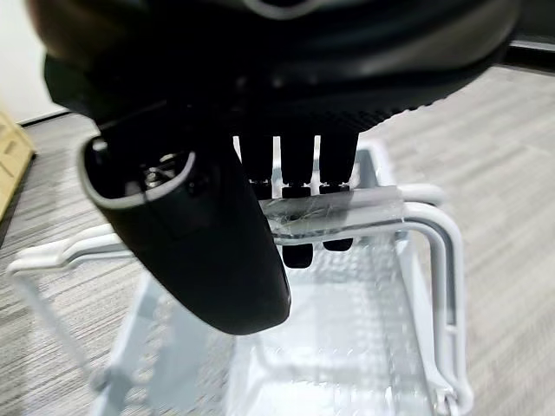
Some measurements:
<question>For this image, determine the depth of the spot at pixel (248,313). Roughly is fine. Say it as you would aloud.</question>
<answer>Eighty-four millimetres</answer>
<question>Can you estimate how far the spot at pixel (288,219) is from the spot at pixel (312,76)? Roughly is fine. Say it as you would aloud.</question>
<answer>Sixty millimetres</answer>
<question>Estimate depth: the spot at pixel (410,211). Roughly is fine. Say it as you would aloud.</question>
<answer>One hundred six millimetres</answer>
<question>Is the spot at pixel (244,297) in excess of 140 millimetres from the lens?</question>
<answer>No</answer>
<question>From the viewpoint of this shot, is the spot at pixel (202,295) under 60 millimetres away?</question>
<answer>No</answer>
<question>Could you figure out which of the spot at pixel (288,219) and the spot at pixel (301,71) is farther away?</question>
<answer>The spot at pixel (288,219)</answer>
<question>The spot at pixel (312,76) — depth? Roughly is fine. Say it as you would aloud.</question>
<answer>Fifty-four millimetres</answer>
